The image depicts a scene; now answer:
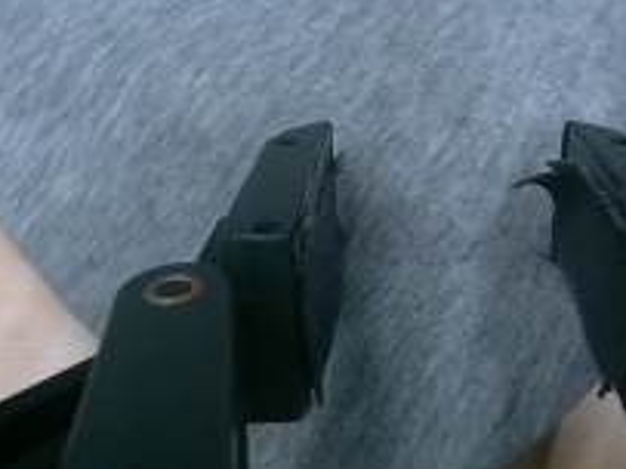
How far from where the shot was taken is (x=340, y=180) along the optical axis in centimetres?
10.6

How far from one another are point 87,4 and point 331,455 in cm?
8.6

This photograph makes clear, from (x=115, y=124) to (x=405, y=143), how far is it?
0.047m

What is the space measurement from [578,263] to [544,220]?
12 millimetres

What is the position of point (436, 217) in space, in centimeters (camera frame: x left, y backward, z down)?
(-1.9, -10.1, -0.3)

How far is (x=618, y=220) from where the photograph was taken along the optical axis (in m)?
0.077

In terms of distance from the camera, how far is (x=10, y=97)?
126mm

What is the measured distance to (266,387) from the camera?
0.080m

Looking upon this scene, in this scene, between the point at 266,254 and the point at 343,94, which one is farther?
the point at 343,94

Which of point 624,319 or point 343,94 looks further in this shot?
point 343,94

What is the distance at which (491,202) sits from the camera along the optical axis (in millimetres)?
101

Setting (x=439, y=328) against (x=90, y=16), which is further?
(x=90, y=16)

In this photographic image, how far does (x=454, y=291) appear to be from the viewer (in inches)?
3.84

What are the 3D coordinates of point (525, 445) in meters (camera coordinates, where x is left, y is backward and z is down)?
(-0.030, -0.093, 0.030)

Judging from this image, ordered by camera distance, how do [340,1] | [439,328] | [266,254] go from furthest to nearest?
[340,1] → [439,328] → [266,254]

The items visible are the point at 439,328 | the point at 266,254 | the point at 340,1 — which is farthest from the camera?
the point at 340,1

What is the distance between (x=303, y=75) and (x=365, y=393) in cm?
5.3

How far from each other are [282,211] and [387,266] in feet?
0.091

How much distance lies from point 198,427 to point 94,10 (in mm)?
89

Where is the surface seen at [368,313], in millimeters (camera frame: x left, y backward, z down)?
(-8, -99, 11)

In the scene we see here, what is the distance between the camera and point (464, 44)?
110 mm

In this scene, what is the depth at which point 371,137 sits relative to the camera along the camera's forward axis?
107mm

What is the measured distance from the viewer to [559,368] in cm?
9.3
